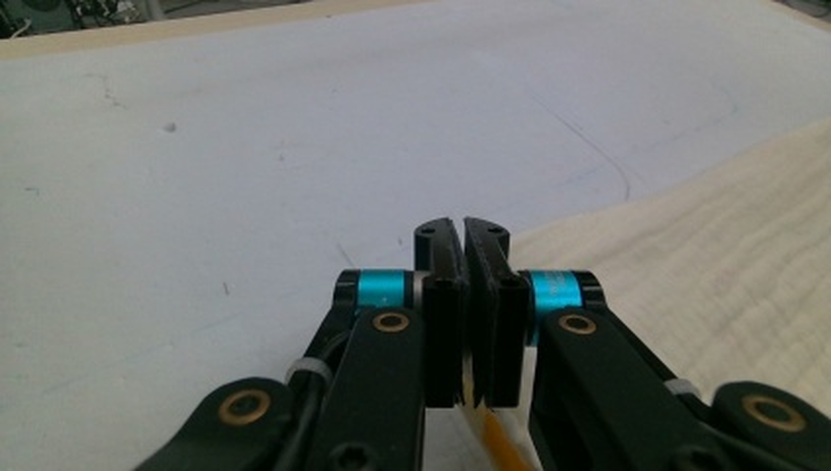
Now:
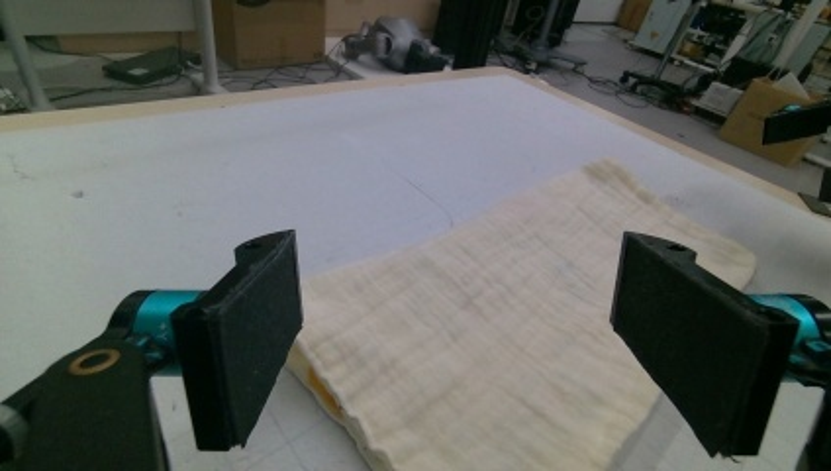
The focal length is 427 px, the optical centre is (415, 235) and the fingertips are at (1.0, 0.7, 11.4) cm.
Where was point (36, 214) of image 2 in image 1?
[126, 152]
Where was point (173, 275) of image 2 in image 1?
[274, 244]
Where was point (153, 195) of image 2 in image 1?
[252, 131]
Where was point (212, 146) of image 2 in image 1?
[318, 67]
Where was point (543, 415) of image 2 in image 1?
out of view
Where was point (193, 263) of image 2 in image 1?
[297, 228]
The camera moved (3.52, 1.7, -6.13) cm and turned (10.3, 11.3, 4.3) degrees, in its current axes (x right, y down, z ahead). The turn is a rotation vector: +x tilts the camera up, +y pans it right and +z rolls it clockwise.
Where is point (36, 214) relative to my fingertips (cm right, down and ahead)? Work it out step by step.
In image 1: (126, 152)
Lens distortion: small
Without the rotation = (126, 152) rotated by (-10.3, -11.3, -4.3) degrees = (-15, 251)
Parallax in x = -15 − 36 = -51 px
Pixels from centre = -15 − 415 = -430 px
Depth = (focal length × move right − pixels from centre × move ahead) ÷ parallax = (427 × 3.52 − (-430) × (-6.13)) ÷ (-51) = (1503.04 − 2635.9) ÷ (-51) = -1132.86 ÷ (-51) = 22.2 cm
Right of the camera ≈ -20.0 cm
Down from the camera ≈ -1.1 cm
Offset = (right, down, depth) − fingertips = (-20.0, -1.1, 22.2) − (1.0, 0.7, 11.4) = (-21.0, -1.8, 10.8) cm
Is that point where the fingertips would close? no
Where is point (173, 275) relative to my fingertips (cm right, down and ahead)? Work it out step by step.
In image 1: (274, 244)
Lens distortion: small
Without the rotation = (274, 244) rotated by (-10.3, -11.3, -4.3) degrees = (172, 342)
Parallax in y = 342 − 275 = 67 px
Pixels from centre = 342 − 235 = 107 px
Depth = (focal length × move down − pixels from centre × move ahead) ÷ parallax = (427 × 1.7 − 107 × (-6.13)) ÷ 67 = (725.9 − (-655.91)) ÷ 67 = 1381.81 ÷ 67 = 20.6 cm
Right of the camera = (x − centre x) × depth ÷ focal length = (173 − 415) × 20.6 ÷ 427 = -11.7 cm
Down from the camera = (y − centre y) × depth ÷ focal length = (275 − 235) × 20.6 ÷ 427 = 1.9 cm
Offset = (right, down, depth) − fingertips = (-11.7, 1.9, 20.6) − (1.0, 0.7, 11.4) = (-12.7, 1.2, 9.2) cm
Is that point where the fingertips would close? no
